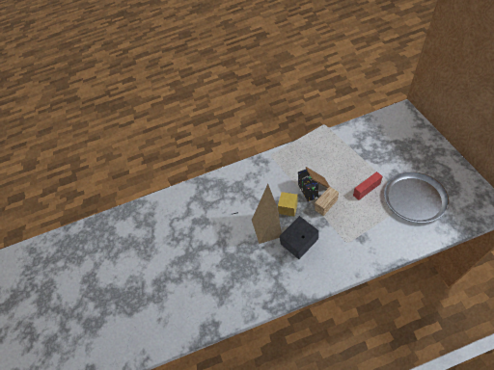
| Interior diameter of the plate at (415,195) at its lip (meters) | 0.18 m |
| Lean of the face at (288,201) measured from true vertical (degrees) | 89 degrees |
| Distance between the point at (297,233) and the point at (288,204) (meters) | 0.11 m |
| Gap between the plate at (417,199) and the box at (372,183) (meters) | 0.02 m |
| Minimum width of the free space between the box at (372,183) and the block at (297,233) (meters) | 0.19 m |
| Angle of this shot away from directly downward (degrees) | 35 degrees |
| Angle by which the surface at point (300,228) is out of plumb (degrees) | 90 degrees |
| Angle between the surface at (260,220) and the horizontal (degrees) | 67 degrees |
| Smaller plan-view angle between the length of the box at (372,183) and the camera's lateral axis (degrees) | 35 degrees |
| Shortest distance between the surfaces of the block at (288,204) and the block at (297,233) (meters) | 0.03 m |
